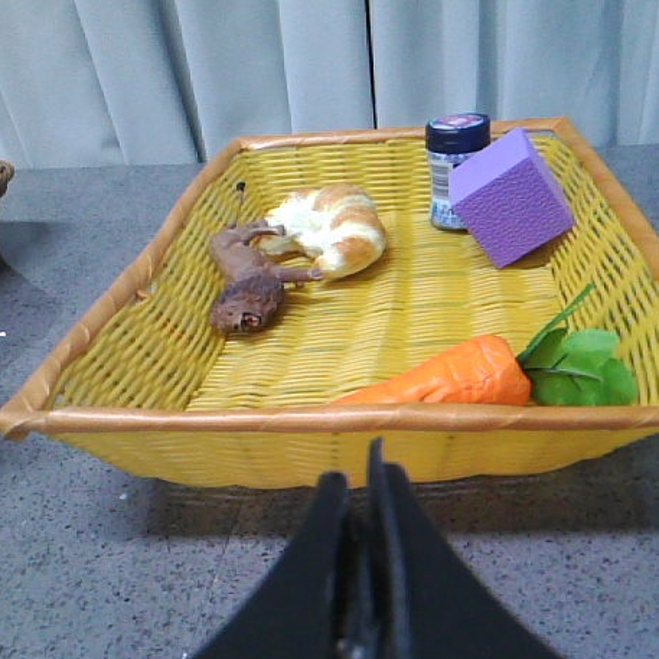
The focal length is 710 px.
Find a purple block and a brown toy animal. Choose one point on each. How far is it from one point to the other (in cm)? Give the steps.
Purple block: at (506, 195), depth ≈ 46.0 cm
Brown toy animal: at (250, 302), depth ≈ 43.9 cm
Gap across the image ≈ 17.8 cm
Depth gap = 46.0 - 43.9 = 2.1 cm
Distance = √(gap across the image² + depth gap²) = √(17.8² + 2.1²) = 17.9 cm
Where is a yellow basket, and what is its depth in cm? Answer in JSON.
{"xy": [192, 431], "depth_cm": 27.6}
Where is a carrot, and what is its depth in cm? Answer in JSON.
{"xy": [478, 371], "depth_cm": 32.5}
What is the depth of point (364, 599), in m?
0.100
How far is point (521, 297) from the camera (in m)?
0.464
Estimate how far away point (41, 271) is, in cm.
58.1
